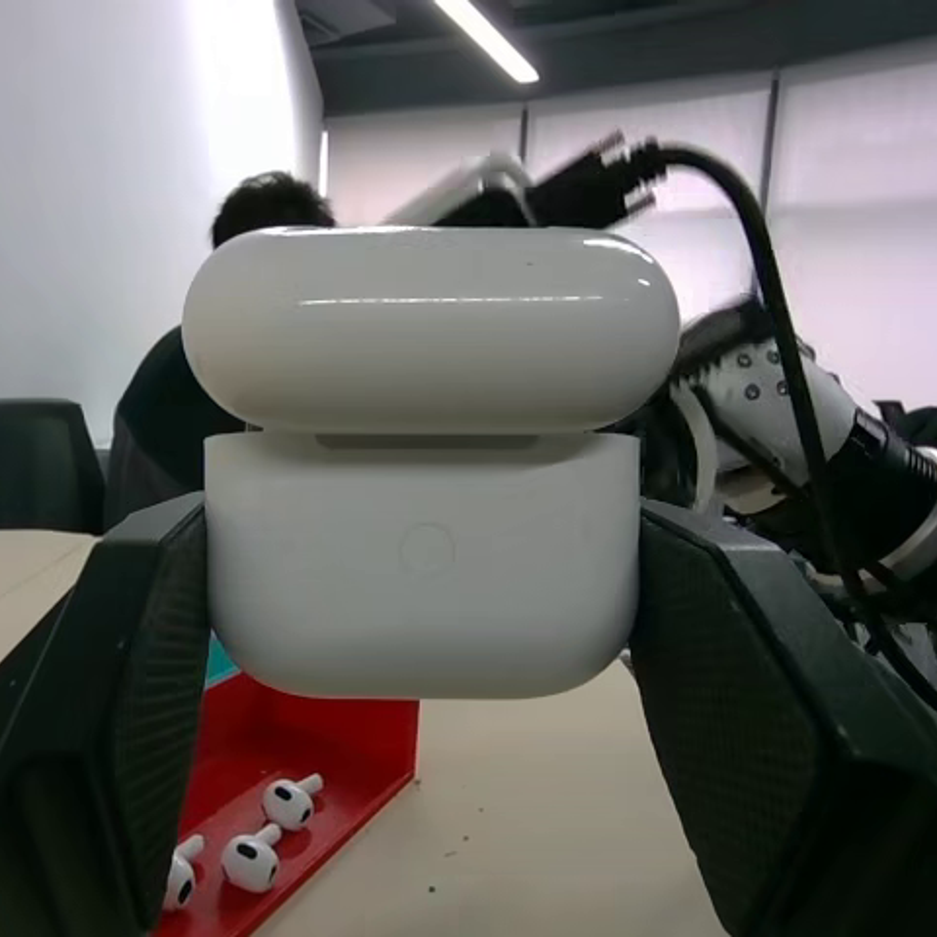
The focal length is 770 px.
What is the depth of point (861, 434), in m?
0.276
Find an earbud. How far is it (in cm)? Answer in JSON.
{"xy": [250, 859], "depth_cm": 24.8}
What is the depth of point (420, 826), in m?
0.302
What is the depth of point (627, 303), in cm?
7.7
